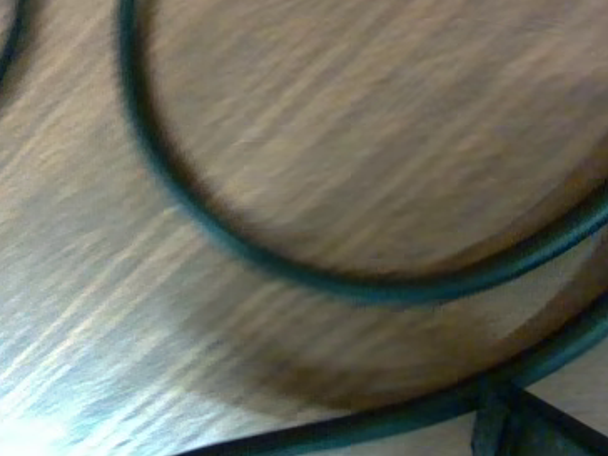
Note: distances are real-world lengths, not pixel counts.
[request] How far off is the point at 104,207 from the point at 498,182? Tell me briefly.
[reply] 92mm or so.
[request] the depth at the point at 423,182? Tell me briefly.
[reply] The camera is 115mm from the point at 423,182.
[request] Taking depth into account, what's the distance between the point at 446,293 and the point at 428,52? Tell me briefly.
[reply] Estimated: 50mm.
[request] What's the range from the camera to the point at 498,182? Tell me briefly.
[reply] Maybe 111mm.
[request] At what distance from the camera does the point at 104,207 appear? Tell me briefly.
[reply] The depth is 134mm.
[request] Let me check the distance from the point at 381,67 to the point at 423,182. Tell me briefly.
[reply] Best guess: 27mm.
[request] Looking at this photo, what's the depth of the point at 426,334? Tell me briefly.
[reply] Approximately 111mm.
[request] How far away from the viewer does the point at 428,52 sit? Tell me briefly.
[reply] Somewhere near 117mm.
